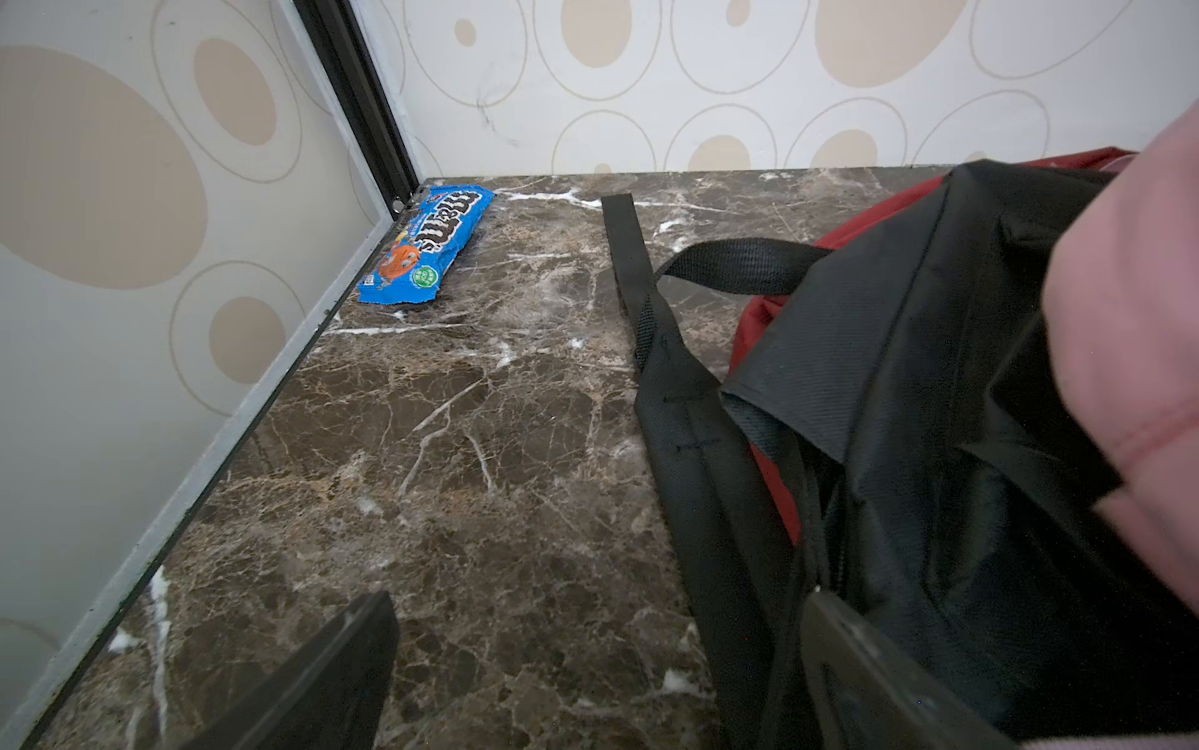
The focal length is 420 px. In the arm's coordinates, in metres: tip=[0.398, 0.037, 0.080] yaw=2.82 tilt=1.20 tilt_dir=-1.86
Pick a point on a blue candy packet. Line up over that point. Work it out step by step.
Blue candy packet: pixel (406, 277)
Spot straight below the gripper: (612, 671)
Offset right in the image ≈ -0.133 m
Offset up in the image ≈ 0.210 m
Image right, in the arm's axes = (cos(yaw), sin(yaw)) = (cos(2.82), sin(2.82)) = (-0.949, 0.316)
Image up, in the arm's axes = (-sin(yaw), cos(yaw)) = (-0.316, -0.949)
Move = offset right × image right + offset up × image up = -0.133 × (-0.949, 0.316) + 0.210 × (-0.316, -0.949) = (0.060, -0.241) m
Goal = tip + move = (0.398, 0.037) + (0.060, -0.241) = (0.458, -0.204) m
Distance to move = √(0.060² + (-0.241)²) = 0.248 m
Lined up to begin with (within 0.02 m)? 0.248 ≥ 0.02, so no
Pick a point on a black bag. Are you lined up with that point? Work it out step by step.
Black bag: pixel (893, 392)
Spot straight below the gripper: (612, 671)
Offset right in the image ≈ 0.099 m
Offset up in the image ≈ 0.063 m
Image right, in the arm's axes = (cos(yaw), sin(yaw)) = (cos(2.82), sin(2.82)) = (-0.949, 0.316)
Image up, in the arm's axes = (-sin(yaw), cos(yaw)) = (-0.316, -0.949)
Move = offset right × image right + offset up × image up = 0.099 × (-0.949, 0.316) + 0.063 × (-0.316, -0.949) = (-0.114, -0.029) m
Goal = tip + move = (0.398, 0.037) + (-0.114, -0.029) = (0.284, 0.008) m
Distance to move = √((-0.114)² + (-0.029)²) = 0.118 m
Lined up (within 0.02 m)? 0.118 ≥ 0.02, so no
